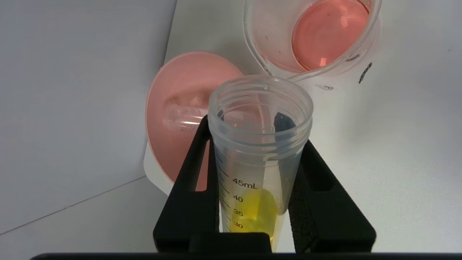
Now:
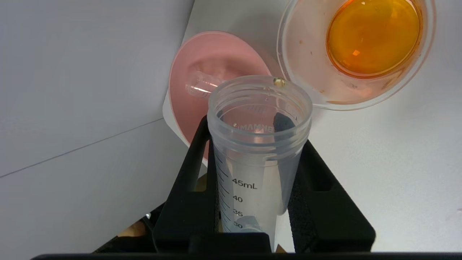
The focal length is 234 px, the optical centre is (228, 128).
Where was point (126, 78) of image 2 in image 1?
[100, 127]
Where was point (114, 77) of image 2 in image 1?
[88, 125]
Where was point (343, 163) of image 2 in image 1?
[343, 171]
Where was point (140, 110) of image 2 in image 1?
[119, 166]
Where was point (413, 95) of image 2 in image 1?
[387, 80]
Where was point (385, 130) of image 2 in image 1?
[374, 123]
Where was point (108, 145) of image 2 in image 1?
[82, 211]
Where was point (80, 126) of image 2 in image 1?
[47, 186]
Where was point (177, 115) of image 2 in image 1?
[156, 154]
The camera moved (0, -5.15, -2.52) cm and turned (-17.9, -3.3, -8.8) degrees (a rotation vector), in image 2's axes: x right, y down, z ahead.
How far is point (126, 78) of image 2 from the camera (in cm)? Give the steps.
In image 1: (100, 127)
Lens distortion: small
With the camera's turn undone = (100, 127) rotated by (17.9, 3.3, 8.8) degrees = (117, 33)
Parallax in y = 33 - 78 = -45 px
Pixels from centre = 33 - 128 = -95 px
Depth = (focal length * move down - pixels from centre * move ahead) / parallax = (234 * (-5.15) - (-95) * (-2.52)) / (-45) = (-1205.1 - 239.4) / (-45) = -1444.5 / (-45) = 32.1 cm
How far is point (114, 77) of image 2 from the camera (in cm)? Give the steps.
In image 1: (88, 125)
Lens distortion: small
With the camera's turn undone = (88, 125) rotated by (17.9, 3.3, 8.8) degrees = (105, 29)
Parallax in y = 29 - 77 = -48 px
Pixels from centre = 29 - 128 = -99 px
Depth = (focal length * move down - pixels from centre * move ahead) / parallax = (234 * (-5.15) - (-99) * (-2.52)) / (-48) = (-1205.1 - 249.48) / (-48) = -1454.58 / (-48) = 30.3 cm
